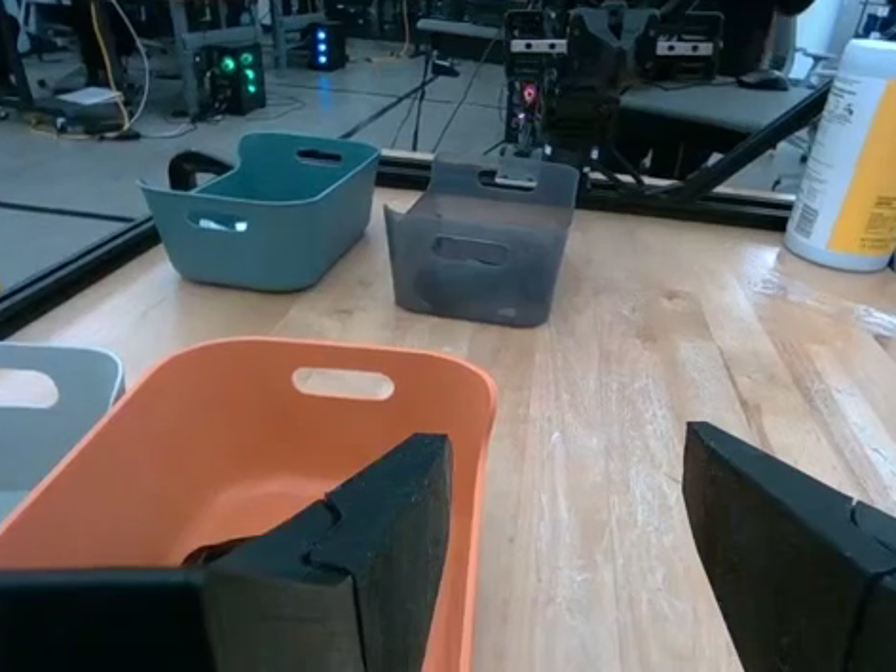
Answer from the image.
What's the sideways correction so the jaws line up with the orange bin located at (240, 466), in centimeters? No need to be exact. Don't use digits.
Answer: Fourteen centimetres left.
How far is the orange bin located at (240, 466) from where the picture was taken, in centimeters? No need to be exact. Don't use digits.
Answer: Thirty centimetres.
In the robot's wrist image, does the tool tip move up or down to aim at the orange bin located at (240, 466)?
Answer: Down.
